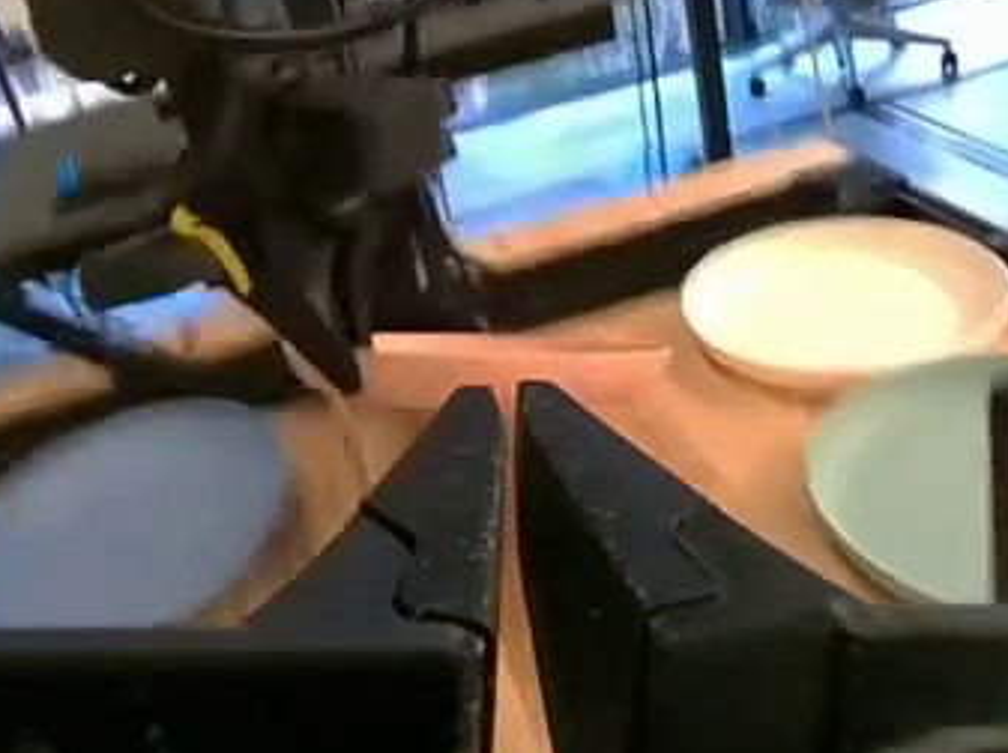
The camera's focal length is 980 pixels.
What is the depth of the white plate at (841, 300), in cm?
58.6
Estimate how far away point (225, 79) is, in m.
0.360
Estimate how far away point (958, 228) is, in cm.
64.1
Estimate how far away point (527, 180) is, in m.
3.240
